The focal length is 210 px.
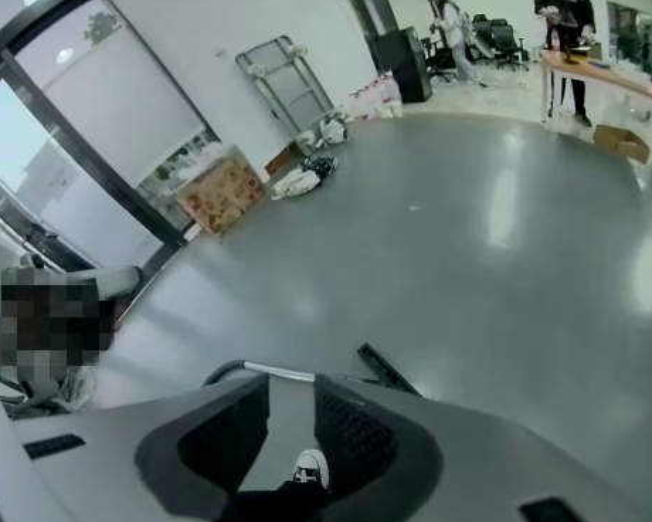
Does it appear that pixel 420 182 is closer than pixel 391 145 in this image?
Yes

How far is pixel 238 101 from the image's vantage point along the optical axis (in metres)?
1.49

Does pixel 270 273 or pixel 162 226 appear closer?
pixel 270 273

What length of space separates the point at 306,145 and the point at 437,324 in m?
1.78

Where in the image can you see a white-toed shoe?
(313, 467)

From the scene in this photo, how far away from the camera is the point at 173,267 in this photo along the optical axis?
1.60 m

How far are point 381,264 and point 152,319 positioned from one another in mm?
1586

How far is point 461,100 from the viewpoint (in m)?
2.31

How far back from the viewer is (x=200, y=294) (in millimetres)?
1206

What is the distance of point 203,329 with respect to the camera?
998 millimetres

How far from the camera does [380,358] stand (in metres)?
0.63

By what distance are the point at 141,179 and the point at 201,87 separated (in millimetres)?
910

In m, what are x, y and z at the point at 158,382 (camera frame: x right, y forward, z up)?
(-0.904, 0.858, -0.671)

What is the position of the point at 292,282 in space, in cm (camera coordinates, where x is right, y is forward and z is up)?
(-15.6, 100.0, -10.4)

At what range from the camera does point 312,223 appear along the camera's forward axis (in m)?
1.25

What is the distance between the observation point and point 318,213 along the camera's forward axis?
129.0 centimetres

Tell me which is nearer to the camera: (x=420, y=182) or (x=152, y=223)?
(x=420, y=182)

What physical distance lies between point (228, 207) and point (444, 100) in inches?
122.49
